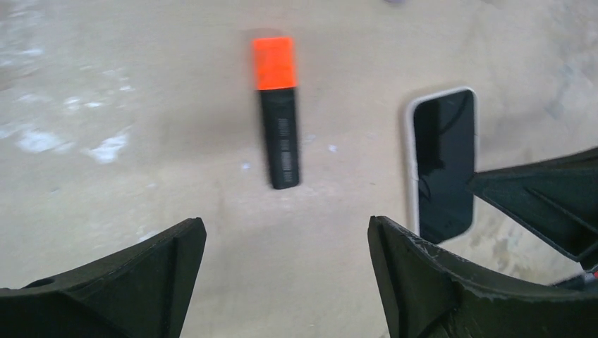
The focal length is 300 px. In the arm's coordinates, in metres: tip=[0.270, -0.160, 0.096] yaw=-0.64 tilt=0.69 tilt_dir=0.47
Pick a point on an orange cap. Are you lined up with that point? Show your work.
Orange cap: pixel (273, 48)
Where the gripper would land if lowered vertically: (252, 180)
Error right in the picture ≈ 0.013 m
Error up in the picture ≈ 0.091 m
Picture right, in the arm's axes = (cos(yaw), sin(yaw)) = (cos(-0.64), sin(-0.64)) = (0.802, -0.597)
Picture up, in the arm's axes = (-sin(yaw), cos(yaw)) = (0.597, 0.802)
Move = error right × picture right + error up × picture up = 0.013 × (0.802, -0.597) + 0.091 × (0.597, 0.802) = (0.065, 0.065) m
Goal = tip + move = (0.270, -0.160) + (0.065, 0.065) = (0.335, -0.095) m
Length of the move = √(0.065² + 0.065²) = 0.092 m
Lined up (within 0.02 m)? 0.092 ≥ 0.02, so no
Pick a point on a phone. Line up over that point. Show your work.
Phone: pixel (441, 133)
Where the gripper would land if lowered vertically: (252, 180)
Error right in the picture ≈ 0.165 m
Error up in the picture ≈ 0.032 m
Picture right, in the arm's axes = (cos(yaw), sin(yaw)) = (cos(-0.64), sin(-0.64)) = (0.802, -0.597)
Picture up, in the arm's axes = (-sin(yaw), cos(yaw)) = (0.597, 0.802)
Move = error right × picture right + error up × picture up = 0.165 × (0.802, -0.597) + 0.032 × (0.597, 0.802) = (0.151, -0.073) m
Goal = tip + move = (0.270, -0.160) + (0.151, -0.073) = (0.421, -0.233) m
Length of the move = √(0.151² + (-0.073)²) = 0.168 m
Lined up before the move (within 0.02 m)? 0.168 ≥ 0.02, so no
